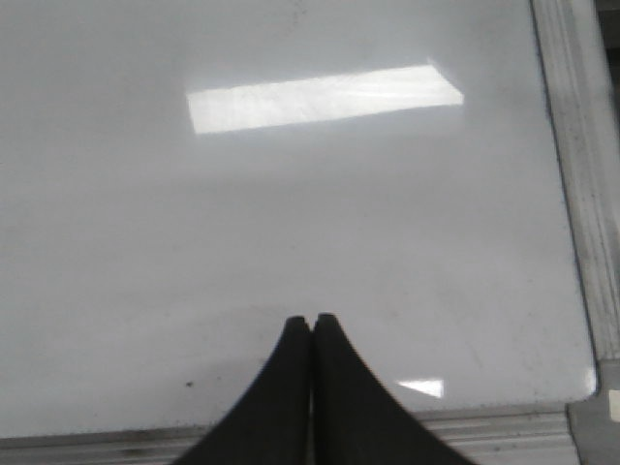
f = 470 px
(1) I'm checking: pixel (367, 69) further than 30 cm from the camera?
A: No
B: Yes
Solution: A
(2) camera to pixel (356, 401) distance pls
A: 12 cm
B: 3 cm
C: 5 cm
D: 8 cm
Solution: D
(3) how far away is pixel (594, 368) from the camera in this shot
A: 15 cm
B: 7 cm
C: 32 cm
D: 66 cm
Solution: A
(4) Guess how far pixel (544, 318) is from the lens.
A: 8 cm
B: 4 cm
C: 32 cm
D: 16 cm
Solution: D
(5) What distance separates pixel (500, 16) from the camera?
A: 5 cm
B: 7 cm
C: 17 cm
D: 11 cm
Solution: C
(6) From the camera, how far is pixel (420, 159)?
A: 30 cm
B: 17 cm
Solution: B
